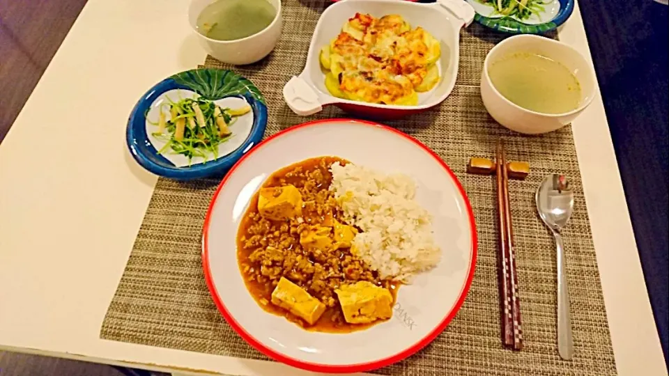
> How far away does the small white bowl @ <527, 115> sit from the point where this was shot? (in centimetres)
About 59.9 cm.
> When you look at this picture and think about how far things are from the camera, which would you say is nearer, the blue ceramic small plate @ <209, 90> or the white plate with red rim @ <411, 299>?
The white plate with red rim.
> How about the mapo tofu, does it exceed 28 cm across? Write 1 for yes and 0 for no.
0
